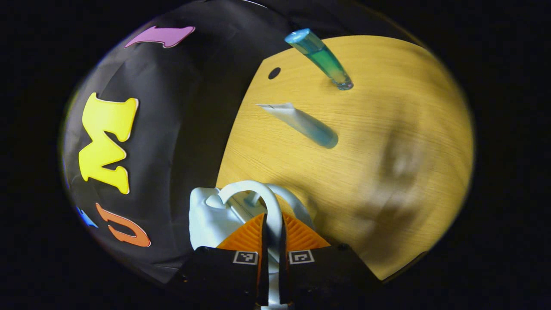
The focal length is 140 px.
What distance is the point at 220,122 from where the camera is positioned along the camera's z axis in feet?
1.38

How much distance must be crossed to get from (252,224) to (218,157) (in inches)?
15.33

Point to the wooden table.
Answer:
(387, 107)

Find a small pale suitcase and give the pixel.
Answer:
(206, 215)

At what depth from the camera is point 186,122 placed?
342 mm

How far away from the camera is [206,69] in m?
0.32

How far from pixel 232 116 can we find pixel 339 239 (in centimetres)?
48.3

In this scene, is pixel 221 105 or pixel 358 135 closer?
pixel 358 135

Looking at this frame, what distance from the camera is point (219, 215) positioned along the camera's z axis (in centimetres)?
15.1

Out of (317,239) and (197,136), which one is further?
(197,136)

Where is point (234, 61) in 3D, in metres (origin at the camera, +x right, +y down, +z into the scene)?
(-0.145, -0.390, 0.362)

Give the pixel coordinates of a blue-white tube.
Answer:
(303, 125)

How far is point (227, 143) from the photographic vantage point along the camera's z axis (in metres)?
0.45

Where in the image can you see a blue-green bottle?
(320,58)

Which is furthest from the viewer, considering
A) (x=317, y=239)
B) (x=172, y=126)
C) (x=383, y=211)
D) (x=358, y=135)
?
(x=172, y=126)

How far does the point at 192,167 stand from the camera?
39.5 cm

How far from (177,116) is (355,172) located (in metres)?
0.46

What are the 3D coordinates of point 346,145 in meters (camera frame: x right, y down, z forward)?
(0.107, -0.019, 0.182)

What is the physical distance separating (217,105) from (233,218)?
15.51 inches

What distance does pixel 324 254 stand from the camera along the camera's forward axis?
63 millimetres

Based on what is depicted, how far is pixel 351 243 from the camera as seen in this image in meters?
0.14
